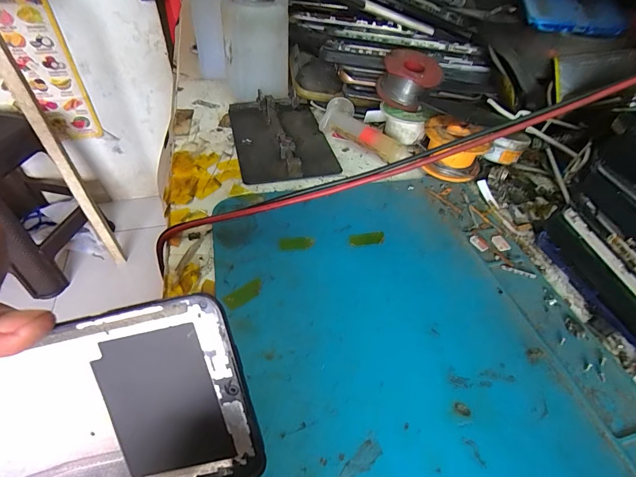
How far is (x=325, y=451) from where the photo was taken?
0.475ft

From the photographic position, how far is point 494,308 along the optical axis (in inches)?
7.89

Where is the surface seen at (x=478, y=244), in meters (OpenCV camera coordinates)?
(0.109, 0.004, 0.235)

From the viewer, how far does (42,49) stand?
44.00 inches

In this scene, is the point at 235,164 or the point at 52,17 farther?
the point at 52,17

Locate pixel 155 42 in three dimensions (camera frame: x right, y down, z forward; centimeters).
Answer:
(-56.7, -68.1, 120.5)

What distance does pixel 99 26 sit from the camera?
1.126m

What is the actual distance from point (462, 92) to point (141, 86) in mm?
1290

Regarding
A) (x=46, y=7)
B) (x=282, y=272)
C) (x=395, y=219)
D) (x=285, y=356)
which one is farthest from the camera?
(x=46, y=7)

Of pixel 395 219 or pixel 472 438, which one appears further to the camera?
pixel 395 219

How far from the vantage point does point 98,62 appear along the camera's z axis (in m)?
1.193

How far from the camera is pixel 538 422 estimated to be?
159 mm

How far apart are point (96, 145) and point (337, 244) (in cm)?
150.7

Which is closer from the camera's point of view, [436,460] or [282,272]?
[436,460]

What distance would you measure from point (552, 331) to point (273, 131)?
0.828 ft

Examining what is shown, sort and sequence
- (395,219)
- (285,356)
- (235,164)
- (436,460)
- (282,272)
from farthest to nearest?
(235,164), (395,219), (282,272), (285,356), (436,460)

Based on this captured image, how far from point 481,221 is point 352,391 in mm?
158

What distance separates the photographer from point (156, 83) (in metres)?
1.272

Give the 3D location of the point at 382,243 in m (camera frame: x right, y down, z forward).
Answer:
(0.043, 0.003, 0.229)

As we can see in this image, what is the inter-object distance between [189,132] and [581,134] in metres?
0.334

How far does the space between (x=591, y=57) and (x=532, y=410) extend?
32.3 cm

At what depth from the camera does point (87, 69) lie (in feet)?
3.942

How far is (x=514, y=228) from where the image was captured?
0.249 metres
